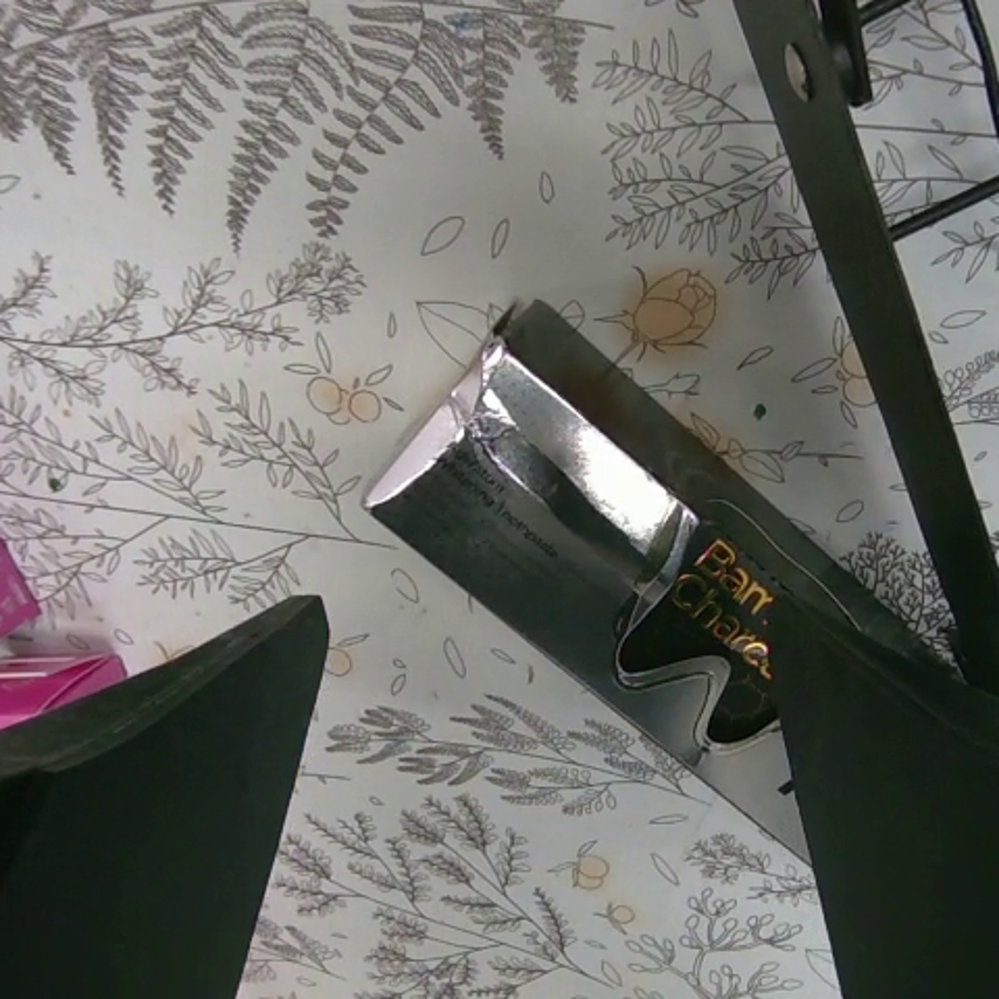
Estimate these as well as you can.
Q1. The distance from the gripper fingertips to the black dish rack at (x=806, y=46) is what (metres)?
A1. 0.097 m

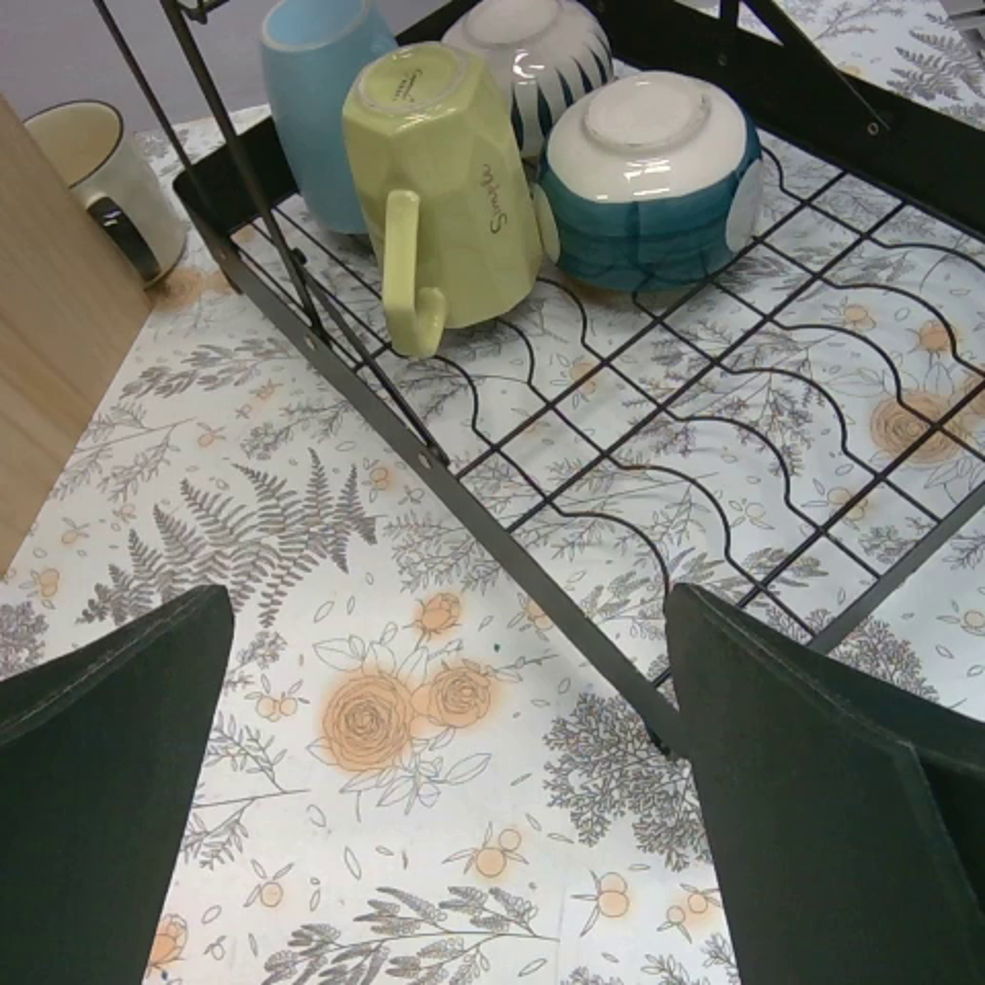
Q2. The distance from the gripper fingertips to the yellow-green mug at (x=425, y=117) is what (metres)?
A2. 0.250 m

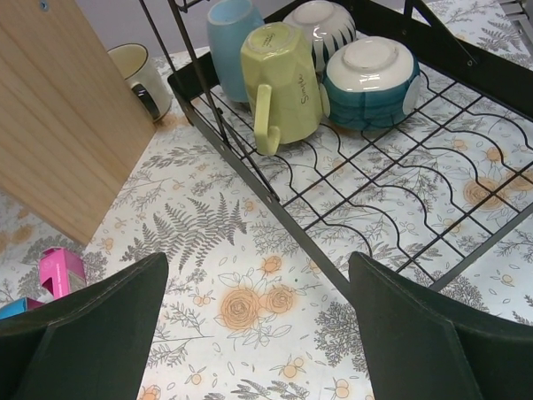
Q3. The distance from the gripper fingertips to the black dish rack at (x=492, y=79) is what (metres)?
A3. 0.379 m

